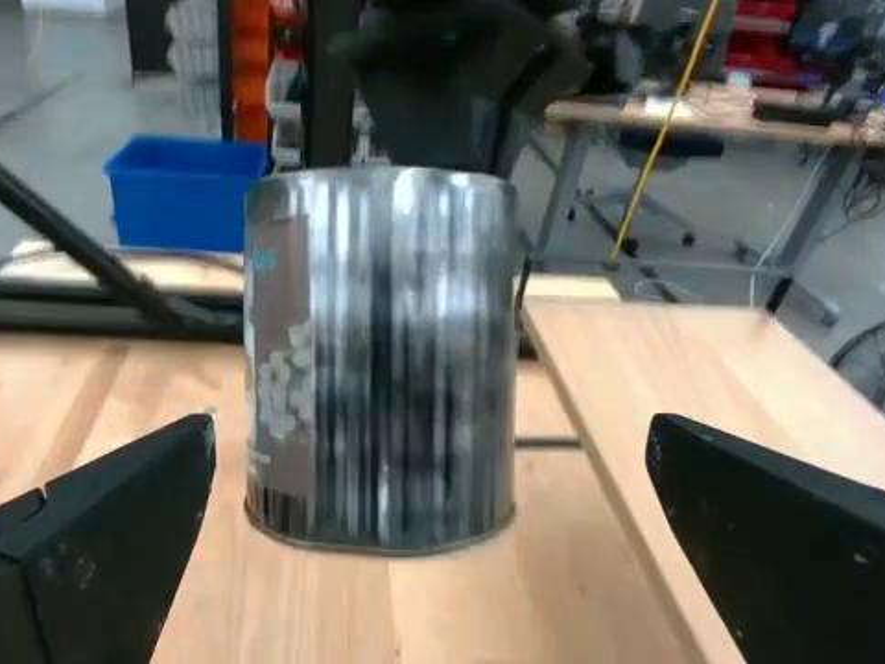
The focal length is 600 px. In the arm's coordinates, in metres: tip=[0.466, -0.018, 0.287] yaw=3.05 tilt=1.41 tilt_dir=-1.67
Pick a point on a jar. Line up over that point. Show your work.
Jar: at (380, 351)
Spot straight below the gripper: below the picture
Error right in the picture ≈ -0.008 m
Error up in the picture ≈ 0.026 m
Picture right, in the arm's axes = (cos(yaw), sin(yaw)) = (cos(3.05), sin(3.05)) = (-0.996, 0.091)
Picture up, in the arm's axes = (-sin(yaw), cos(yaw)) = (-0.091, -0.996)
Move = error right × picture right + error up × picture up = -0.008 × (-0.996, 0.091) + 0.026 × (-0.091, -0.996) = (0.006, -0.027) m
New position = tip + move = (0.466, -0.018) + (0.006, -0.027) = (0.472, -0.045) m
Distance to move = √(0.006² + (-0.027)²) = 0.028 m
Lined up to begin with (within 0.02 m)? 0.028 ≥ 0.02, so no
